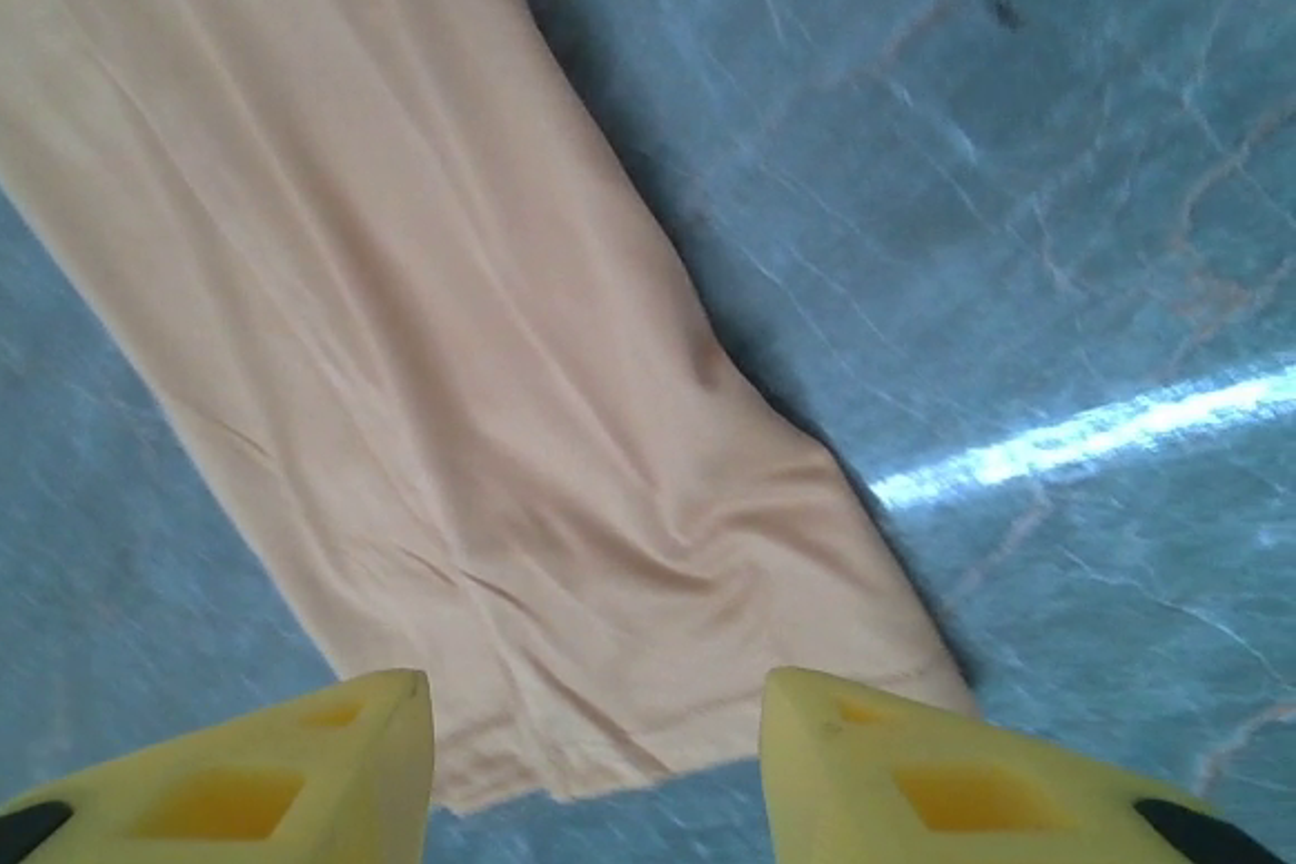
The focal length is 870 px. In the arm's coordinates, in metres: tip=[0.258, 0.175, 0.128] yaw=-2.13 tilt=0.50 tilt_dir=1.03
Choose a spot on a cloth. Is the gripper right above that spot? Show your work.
Cloth: at (263, 87)
Going straight down, the gripper lands at: (852, 336)
Gap right in the picture ≈ -0.155 m
Gap up in the picture ≈ 0.041 m
Picture right, in the arm's axes = (cos(yaw), sin(yaw)) = (cos(-2.13), sin(-2.13)) = (-0.531, -0.848)
Picture up, in the arm's axes = (-sin(yaw), cos(yaw)) = (0.848, -0.531)
Move = gap right × picture right + gap up × picture up = -0.155 × (-0.531, -0.848) + 0.041 × (0.848, -0.531) = (0.117, 0.110) m
New position = tip + move = (0.258, 0.175) + (0.117, 0.110) = (0.375, 0.285) m
Distance to move = √(0.117² + 0.110²) = 0.161 m
Lined up (within 0.02 m)? 0.161 ≥ 0.02, so no
